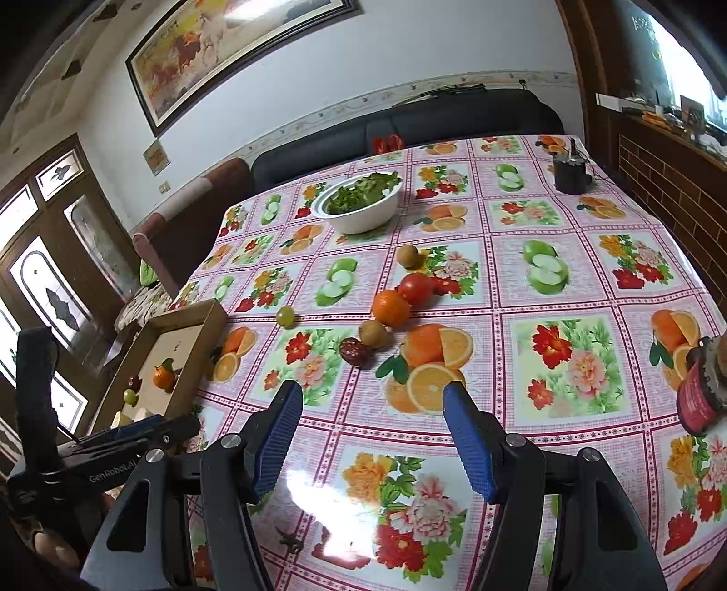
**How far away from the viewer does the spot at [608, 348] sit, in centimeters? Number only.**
16.8

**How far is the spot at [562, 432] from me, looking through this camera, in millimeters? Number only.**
146

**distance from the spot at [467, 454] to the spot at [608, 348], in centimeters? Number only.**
18.6

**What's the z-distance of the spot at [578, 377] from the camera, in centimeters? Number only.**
16.7

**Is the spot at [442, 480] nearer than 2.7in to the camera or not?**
no

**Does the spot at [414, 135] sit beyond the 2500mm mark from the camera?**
no

